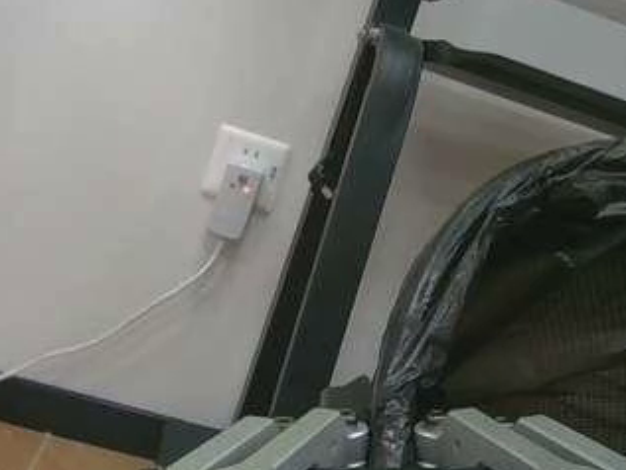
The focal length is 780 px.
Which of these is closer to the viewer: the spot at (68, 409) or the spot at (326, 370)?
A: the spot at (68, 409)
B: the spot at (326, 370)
B

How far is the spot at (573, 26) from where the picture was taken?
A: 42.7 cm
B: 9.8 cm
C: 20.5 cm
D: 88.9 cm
D

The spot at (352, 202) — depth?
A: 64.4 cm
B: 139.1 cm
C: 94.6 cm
A

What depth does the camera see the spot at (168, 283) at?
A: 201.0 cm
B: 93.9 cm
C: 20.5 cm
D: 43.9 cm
B

